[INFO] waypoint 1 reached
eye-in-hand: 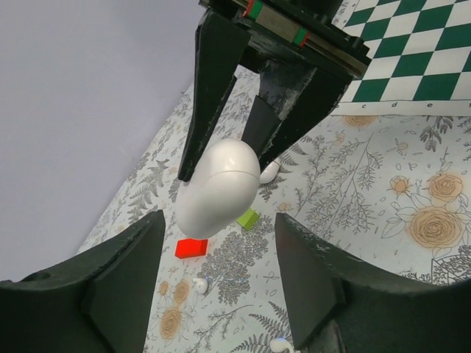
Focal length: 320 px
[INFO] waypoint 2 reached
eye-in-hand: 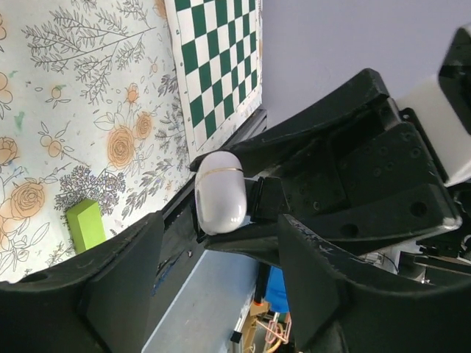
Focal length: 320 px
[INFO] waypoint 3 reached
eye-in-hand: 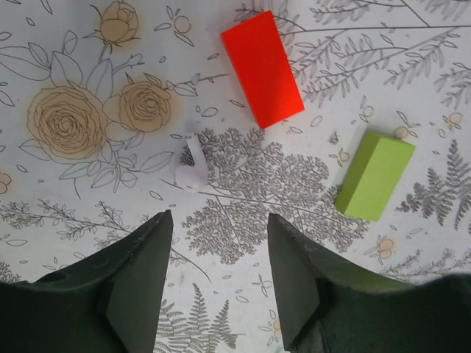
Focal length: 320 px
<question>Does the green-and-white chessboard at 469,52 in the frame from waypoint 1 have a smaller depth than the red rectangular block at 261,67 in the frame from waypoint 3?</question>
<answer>No.</answer>
